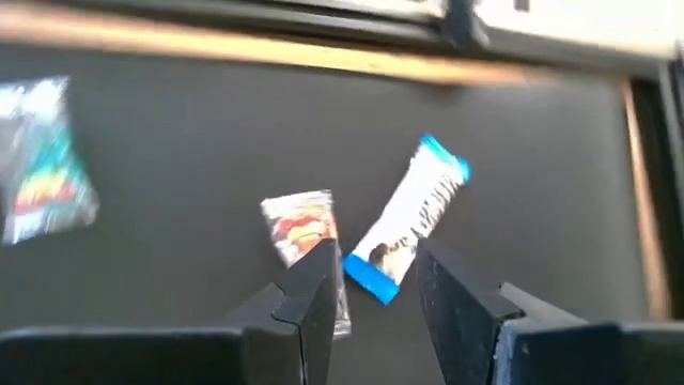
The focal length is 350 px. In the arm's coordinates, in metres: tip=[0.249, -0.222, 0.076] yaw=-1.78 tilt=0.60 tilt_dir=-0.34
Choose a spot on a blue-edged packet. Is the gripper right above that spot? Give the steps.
Blue-edged packet: pixel (378, 262)
Spot straight below the gripper: (355, 260)
Error right in the picture ≈ 0.012 m
Error up in the picture ≈ 0.000 m
Picture right, in the arm's axes = (cos(yaw), sin(yaw)) = (cos(-1.78), sin(-1.78)) = (-0.208, -0.978)
Picture up, in the arm's axes = (-sin(yaw), cos(yaw)) = (0.978, -0.208)
Move = error right × picture right + error up × picture up = 0.012 × (-0.208, -0.978) + 0.000 × (0.978, -0.208) = (-0.002, -0.012) m
New position = tip + move = (0.249, -0.222) + (-0.002, -0.012) = (0.247, -0.234) m
Distance to move = √((-0.002)² + (-0.012)²) = 0.012 m
Lined up (within 0.02 m)? 0.012 < 0.02, so yes
